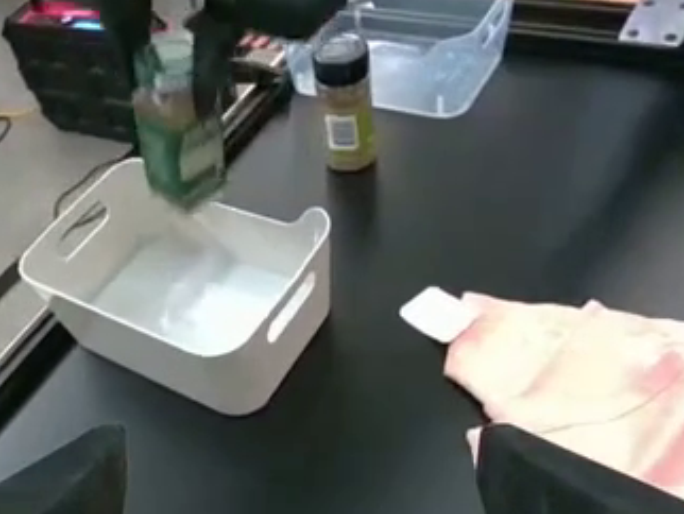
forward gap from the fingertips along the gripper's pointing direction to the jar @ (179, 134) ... 0.332 metres
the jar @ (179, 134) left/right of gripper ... left
